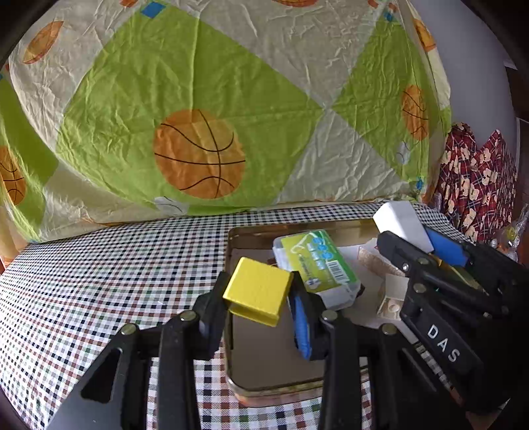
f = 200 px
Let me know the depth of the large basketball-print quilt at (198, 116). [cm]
About 28.0 cm.
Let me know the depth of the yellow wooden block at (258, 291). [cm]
About 9.2 cm.
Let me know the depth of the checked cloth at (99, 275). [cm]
About 23.0 cm.
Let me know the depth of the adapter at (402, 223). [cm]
About 11.8 cm.
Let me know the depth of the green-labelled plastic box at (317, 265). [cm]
About 14.6 cm.
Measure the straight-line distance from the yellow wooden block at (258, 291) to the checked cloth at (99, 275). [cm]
About 28.1 cm.
